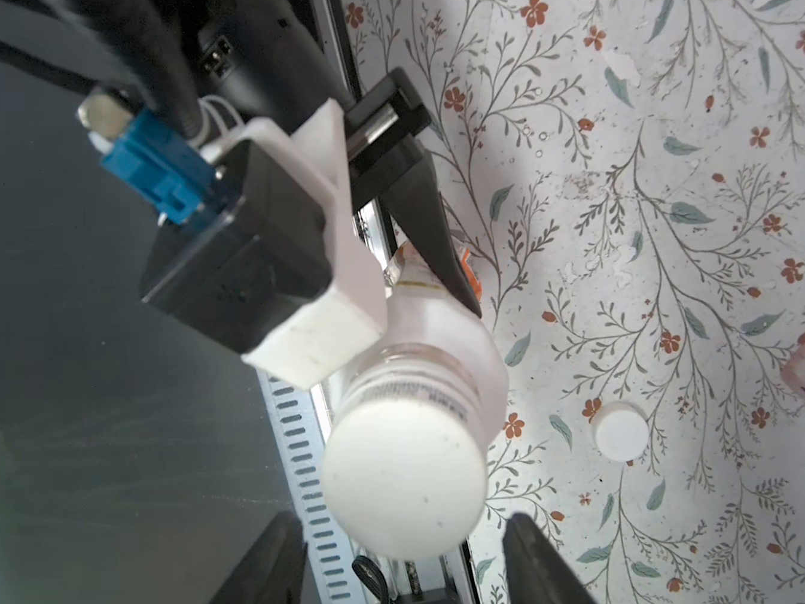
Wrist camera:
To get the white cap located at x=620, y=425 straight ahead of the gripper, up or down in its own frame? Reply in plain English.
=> To aim directly at the white cap located at x=620, y=425, the end effector must shift, in its own frame, down.
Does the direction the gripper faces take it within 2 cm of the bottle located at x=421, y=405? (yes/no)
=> No.
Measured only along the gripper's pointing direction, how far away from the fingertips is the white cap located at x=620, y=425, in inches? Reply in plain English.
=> The white cap located at x=620, y=425 lies ahead of the gripper tips, along the gripper axis, by 6.9 in.
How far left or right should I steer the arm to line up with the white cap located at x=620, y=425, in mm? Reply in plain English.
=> The left/right gap between the gripper fingers and the white cap located at x=620, y=425 measures 163 mm to the right.
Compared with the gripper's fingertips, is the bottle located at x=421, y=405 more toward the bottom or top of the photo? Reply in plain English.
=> The bottle located at x=421, y=405 is nearer the top of the photo than the gripper's fingertips.
